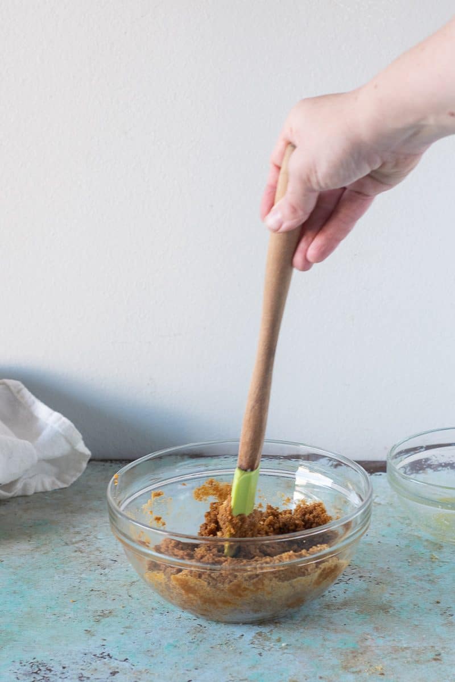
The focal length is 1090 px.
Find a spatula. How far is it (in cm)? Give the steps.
Location: (264, 357)
Opposite edges: (242, 512), (294, 147)
Apparent size = √((294 - 242)² + (512 - 147)²) = 369 px
Actual size ≈ 25.8 cm
Depth = focal length · actual size / apparent size = 1090 · 25.8 / 369 = 76.2 cm
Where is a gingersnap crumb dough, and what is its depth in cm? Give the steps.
Location: (248, 562)
Opposite edges: (144, 577), (345, 555)
Apparent size = √((345 - 144)² + (577 - 555)²) = 202 px
Actual size ≈ 13.4 cm
Depth = focal length · actual size / apparent size = 1090 · 13.4 / 202 = 72.3 cm
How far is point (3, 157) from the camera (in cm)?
97.3
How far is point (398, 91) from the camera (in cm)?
65.0
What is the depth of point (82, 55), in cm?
94.4
